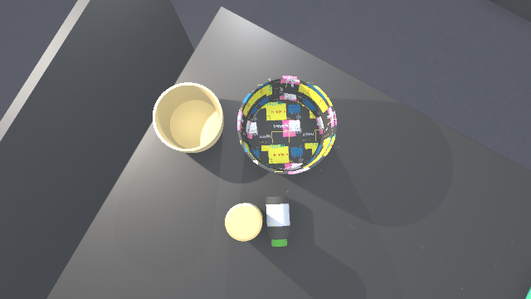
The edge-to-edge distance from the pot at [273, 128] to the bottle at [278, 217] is 1.8in.
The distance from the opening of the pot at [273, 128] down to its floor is 4.4in.
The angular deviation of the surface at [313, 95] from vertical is 5 deg.
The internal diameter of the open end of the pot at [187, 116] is 4.8in.
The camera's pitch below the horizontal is 83 deg.
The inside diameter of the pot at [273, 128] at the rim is 6.8in.
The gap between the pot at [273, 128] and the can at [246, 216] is 2.7in.
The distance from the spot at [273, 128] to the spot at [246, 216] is 8.6in.
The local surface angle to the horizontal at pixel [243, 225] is 0 deg.
